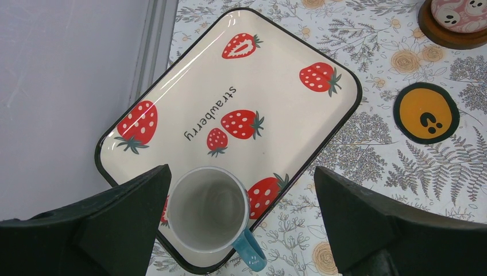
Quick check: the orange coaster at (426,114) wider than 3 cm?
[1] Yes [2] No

1

